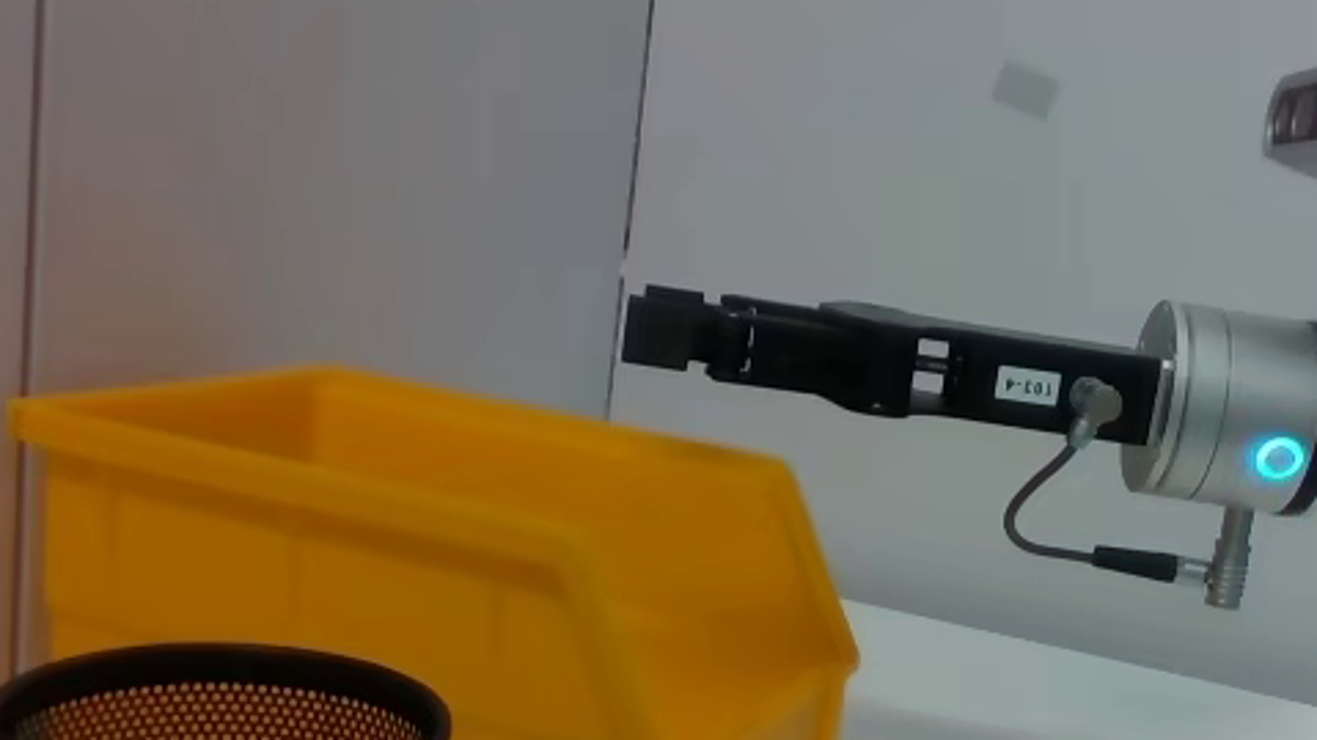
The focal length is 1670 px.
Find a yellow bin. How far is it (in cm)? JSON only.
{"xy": [301, 513], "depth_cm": 45.1}
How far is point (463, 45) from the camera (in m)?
0.686
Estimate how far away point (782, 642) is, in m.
0.546
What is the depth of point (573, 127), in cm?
78.6
